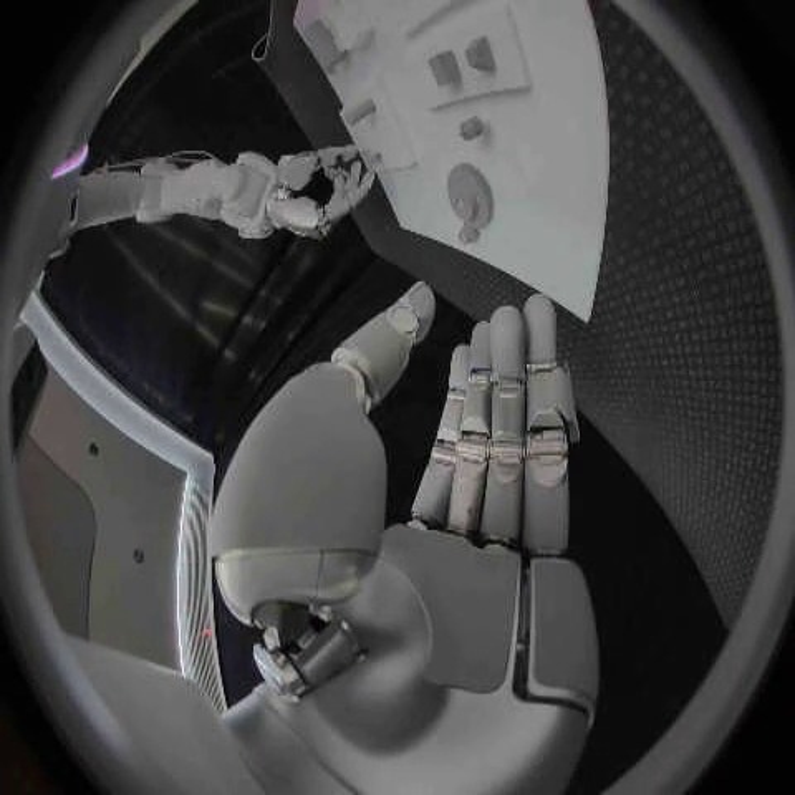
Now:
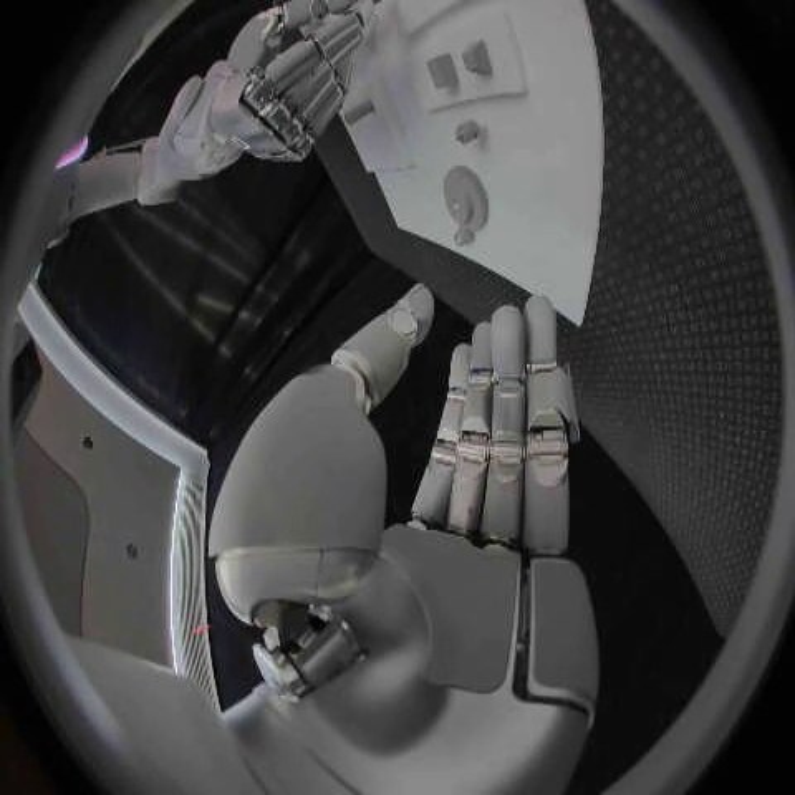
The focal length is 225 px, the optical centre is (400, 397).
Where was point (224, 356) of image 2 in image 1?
[228, 360]
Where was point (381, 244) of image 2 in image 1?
[384, 244]
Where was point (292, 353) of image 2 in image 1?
[296, 356]
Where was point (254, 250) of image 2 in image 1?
[256, 255]
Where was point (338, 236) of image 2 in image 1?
[340, 237]
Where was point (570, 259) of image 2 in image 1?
[576, 255]
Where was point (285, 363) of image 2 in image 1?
[290, 366]
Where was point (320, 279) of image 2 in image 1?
[323, 281]
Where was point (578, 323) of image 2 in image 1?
[586, 319]
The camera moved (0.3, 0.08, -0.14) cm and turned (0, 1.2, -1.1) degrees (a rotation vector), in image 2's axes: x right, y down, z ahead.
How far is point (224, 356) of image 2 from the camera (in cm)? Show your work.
Same point in image 1: (228, 360)
Lens distortion: too large to triangulate
Depth ≈ 143.8 cm
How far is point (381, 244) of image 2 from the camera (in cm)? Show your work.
Same point in image 1: (384, 244)
Lens distortion: too large to triangulate
Depth ≈ 63.9 cm
